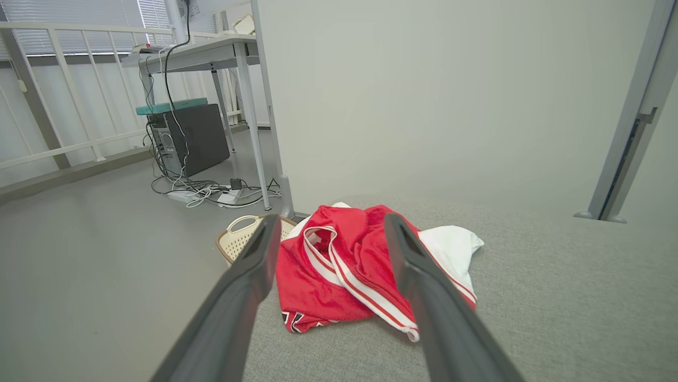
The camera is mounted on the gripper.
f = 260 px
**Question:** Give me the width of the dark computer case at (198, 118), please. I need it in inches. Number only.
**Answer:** 19.0

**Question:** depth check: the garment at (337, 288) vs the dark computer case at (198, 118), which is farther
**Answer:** dark computer case

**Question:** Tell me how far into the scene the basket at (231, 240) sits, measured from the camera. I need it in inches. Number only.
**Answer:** 33.3

